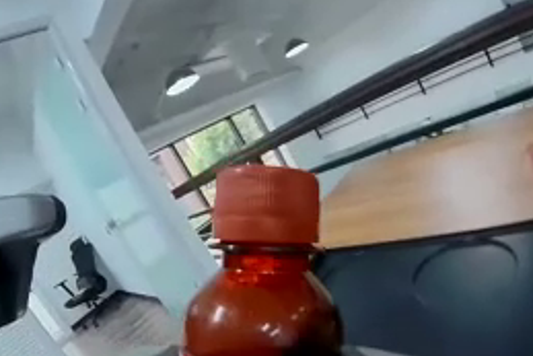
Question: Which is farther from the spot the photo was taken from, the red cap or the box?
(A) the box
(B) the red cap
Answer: (A) the box

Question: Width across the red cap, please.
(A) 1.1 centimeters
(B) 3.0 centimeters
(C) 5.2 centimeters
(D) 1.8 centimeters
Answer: (B) 3.0 centimeters

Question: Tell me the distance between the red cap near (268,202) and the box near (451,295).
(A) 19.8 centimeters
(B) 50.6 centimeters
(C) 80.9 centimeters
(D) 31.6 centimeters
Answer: (A) 19.8 centimeters

